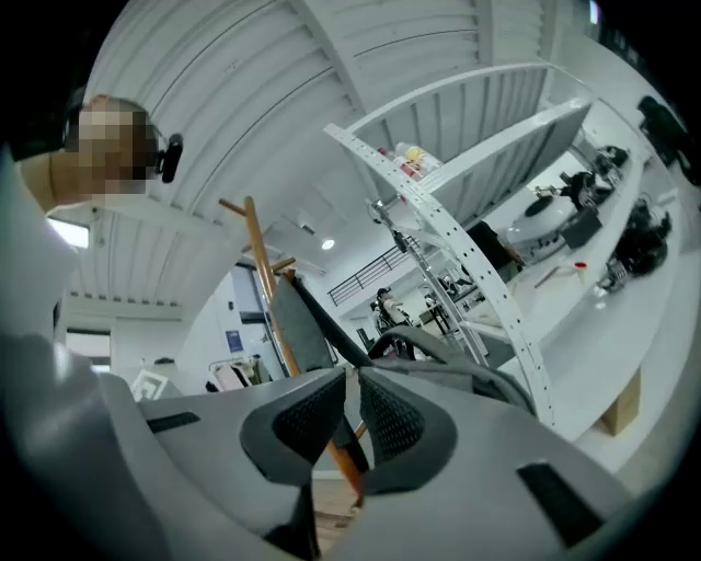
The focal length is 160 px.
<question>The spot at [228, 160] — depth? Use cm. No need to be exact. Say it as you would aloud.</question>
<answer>One hundred two centimetres</answer>
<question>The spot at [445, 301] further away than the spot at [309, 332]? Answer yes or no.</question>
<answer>Yes</answer>
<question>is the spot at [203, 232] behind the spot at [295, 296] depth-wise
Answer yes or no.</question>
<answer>Yes</answer>
